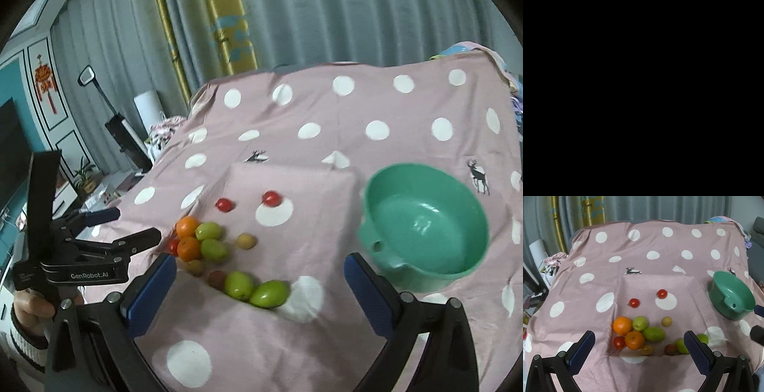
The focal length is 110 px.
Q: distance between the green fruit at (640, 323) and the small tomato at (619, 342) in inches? 2.5 in
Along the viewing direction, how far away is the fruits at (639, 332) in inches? 8.6 in
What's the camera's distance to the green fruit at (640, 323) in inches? 9.2 in
